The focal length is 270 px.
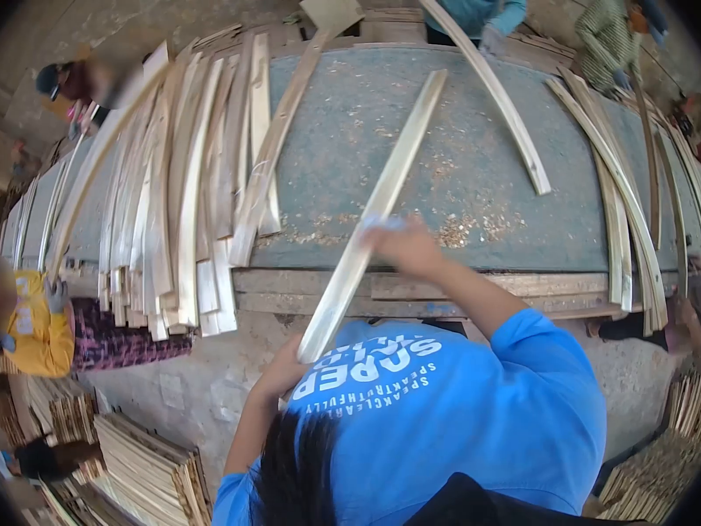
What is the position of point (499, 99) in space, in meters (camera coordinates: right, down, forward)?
(0.420, -0.455, 0.565)

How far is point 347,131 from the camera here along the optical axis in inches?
26.79

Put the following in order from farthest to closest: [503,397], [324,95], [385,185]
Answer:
[324,95], [385,185], [503,397]

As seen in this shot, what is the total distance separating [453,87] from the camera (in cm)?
68.7

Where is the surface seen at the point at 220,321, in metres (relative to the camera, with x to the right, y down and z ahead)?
(-0.327, 0.149, 0.611)

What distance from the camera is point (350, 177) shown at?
654mm

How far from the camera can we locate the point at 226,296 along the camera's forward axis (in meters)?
0.618

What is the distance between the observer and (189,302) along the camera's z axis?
22.23 inches

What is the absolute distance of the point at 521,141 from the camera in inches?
22.42

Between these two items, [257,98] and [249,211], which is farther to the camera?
[257,98]

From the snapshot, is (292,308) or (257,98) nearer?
(292,308)

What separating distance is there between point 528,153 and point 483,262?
13.64 inches

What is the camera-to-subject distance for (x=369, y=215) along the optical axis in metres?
0.503

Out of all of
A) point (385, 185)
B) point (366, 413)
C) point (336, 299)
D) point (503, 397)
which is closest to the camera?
point (503, 397)

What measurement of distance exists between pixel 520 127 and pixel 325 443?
0.820m

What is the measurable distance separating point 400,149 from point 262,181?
0.350 meters

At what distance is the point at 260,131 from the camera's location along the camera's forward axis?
2.284 ft

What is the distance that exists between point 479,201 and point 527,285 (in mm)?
241

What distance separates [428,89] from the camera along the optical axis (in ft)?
2.073

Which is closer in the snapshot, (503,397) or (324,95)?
(503,397)

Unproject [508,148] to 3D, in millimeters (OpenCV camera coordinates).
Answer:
(463, -332, 633)

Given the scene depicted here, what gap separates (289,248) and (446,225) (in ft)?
1.245

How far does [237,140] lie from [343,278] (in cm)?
55.3
